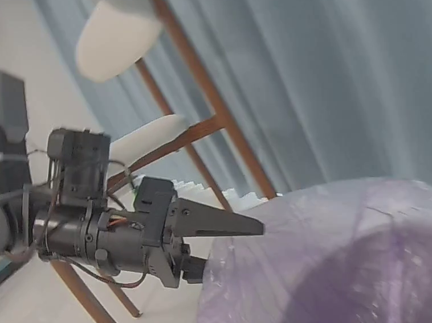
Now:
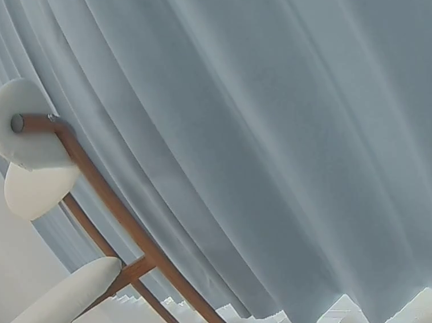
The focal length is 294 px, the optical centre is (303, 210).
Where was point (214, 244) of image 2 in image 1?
[277, 126]
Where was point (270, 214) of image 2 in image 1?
[342, 99]
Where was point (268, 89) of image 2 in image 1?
out of view
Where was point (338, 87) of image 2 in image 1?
out of view
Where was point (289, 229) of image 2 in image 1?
[357, 118]
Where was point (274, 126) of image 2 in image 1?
[368, 5]
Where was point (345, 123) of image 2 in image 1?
out of view
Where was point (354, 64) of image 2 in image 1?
out of view
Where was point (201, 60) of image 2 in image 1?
out of view
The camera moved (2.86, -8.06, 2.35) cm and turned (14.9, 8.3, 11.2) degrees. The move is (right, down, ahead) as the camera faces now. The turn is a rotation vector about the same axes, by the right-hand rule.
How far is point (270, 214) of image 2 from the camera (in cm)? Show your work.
In image 1: (342, 99)
Lens distortion: too large to triangulate
Depth by eye ≈ 57.9 cm
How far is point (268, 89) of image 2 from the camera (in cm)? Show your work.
In image 1: out of view, so can't triangulate
Depth by eye ≈ 41.6 cm
